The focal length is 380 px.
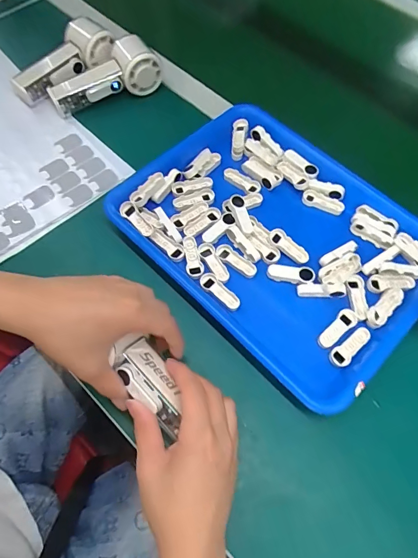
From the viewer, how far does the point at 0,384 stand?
53.4 centimetres

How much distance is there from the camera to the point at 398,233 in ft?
1.45

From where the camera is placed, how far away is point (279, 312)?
1.334 ft

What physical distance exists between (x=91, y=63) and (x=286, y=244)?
38.0 cm

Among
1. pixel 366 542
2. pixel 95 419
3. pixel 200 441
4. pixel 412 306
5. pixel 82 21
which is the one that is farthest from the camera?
pixel 95 419

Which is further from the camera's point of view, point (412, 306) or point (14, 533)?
point (14, 533)

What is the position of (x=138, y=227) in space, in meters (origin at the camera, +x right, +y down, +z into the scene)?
(-0.080, -0.058, 0.437)

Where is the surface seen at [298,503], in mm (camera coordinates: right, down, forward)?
(79, 199, 337)

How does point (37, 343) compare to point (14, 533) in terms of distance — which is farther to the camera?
point (14, 533)

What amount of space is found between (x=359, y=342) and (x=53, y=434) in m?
0.42

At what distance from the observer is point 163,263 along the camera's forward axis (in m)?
0.41

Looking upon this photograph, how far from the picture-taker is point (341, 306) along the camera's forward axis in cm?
40.6

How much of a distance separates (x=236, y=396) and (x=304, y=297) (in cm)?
12.7

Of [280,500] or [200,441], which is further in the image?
[280,500]

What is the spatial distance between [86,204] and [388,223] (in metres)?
0.36

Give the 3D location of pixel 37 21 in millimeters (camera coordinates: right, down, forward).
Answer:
(-253, -379, 562)

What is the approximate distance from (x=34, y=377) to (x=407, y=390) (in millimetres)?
463

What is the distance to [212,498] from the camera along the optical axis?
0.28 meters

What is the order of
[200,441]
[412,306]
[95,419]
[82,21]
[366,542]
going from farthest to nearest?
[95,419], [82,21], [412,306], [366,542], [200,441]

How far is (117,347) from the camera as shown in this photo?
0.33m

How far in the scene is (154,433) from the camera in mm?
305

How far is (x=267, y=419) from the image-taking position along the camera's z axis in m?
0.37

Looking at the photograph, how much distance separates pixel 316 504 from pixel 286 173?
364 mm
